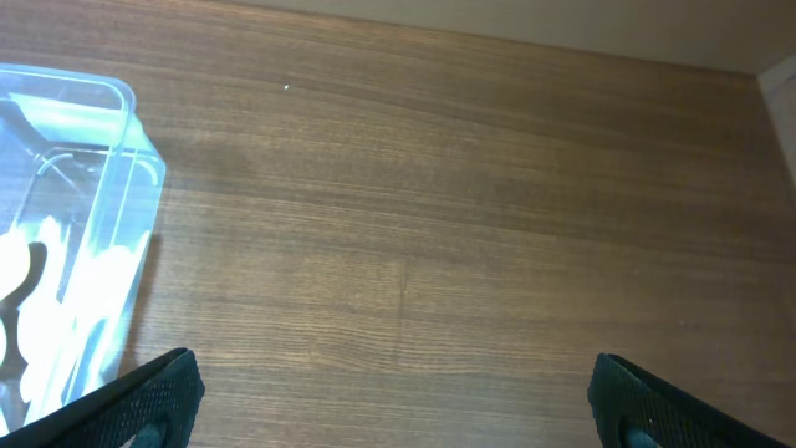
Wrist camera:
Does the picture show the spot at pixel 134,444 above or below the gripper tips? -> below
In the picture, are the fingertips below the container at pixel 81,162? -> yes
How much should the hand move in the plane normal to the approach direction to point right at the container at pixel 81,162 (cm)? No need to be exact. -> 29 centimeters left, 3 centimeters down
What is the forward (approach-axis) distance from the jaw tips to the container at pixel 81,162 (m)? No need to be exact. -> 0.28 meters
